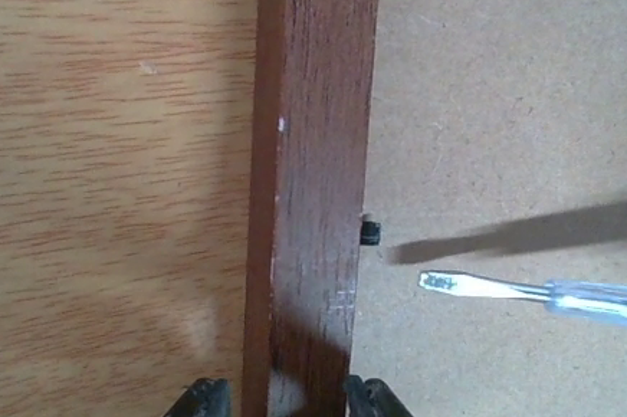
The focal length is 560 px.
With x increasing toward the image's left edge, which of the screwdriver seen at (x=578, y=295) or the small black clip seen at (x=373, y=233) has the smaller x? the screwdriver
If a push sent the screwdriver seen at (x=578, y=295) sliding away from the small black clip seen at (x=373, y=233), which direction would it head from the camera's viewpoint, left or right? right
